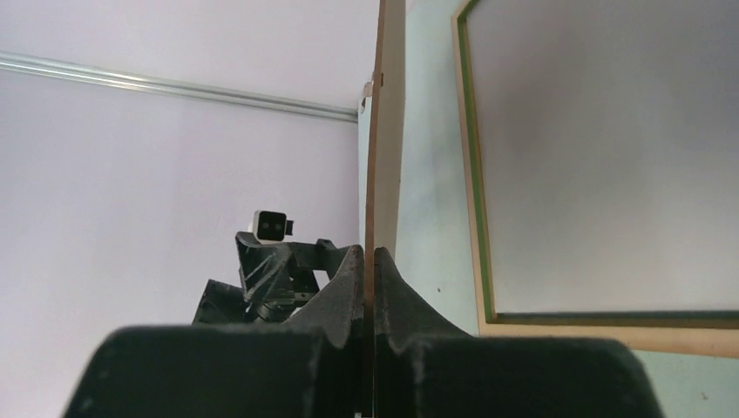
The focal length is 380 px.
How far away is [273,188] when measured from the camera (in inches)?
38.40

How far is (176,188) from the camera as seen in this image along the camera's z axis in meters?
0.897

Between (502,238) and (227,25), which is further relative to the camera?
(227,25)

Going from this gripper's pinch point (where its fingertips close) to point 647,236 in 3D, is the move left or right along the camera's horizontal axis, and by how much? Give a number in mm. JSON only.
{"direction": "right", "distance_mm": 197}

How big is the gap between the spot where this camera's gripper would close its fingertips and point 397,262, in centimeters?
54.9

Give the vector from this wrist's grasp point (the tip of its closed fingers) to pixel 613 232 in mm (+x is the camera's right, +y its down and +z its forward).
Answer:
(189, 2, 141)

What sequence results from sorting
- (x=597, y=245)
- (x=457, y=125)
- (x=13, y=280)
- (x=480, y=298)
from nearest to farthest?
(x=597, y=245)
(x=480, y=298)
(x=457, y=125)
(x=13, y=280)

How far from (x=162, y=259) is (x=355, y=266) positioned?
0.874 m

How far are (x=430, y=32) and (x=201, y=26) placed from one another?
0.477 meters

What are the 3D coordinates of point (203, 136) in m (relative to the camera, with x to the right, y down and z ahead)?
(-0.430, -0.186, 0.951)

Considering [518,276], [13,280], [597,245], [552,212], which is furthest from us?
[13,280]

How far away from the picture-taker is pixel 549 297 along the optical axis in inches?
13.64

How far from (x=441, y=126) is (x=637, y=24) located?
30.2 cm

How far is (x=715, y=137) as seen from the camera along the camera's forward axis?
0.755ft

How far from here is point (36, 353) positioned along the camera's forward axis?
0.730 meters

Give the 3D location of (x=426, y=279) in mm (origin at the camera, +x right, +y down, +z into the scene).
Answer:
(83, 109, 578)

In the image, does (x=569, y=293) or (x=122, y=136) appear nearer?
(x=569, y=293)

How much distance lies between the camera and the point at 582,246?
31.5cm

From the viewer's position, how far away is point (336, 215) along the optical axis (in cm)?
101.2

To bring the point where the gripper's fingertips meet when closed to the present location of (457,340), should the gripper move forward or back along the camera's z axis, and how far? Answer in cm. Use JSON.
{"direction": "back", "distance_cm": 11.7}

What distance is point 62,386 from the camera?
28.73 inches

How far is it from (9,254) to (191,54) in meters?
0.560

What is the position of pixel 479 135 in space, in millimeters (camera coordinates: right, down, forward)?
(134, -93, 471)

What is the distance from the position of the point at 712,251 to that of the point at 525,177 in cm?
17.7

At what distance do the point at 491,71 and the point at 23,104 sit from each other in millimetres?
1004

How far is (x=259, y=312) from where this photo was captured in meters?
0.482

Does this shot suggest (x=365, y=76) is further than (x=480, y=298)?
Yes
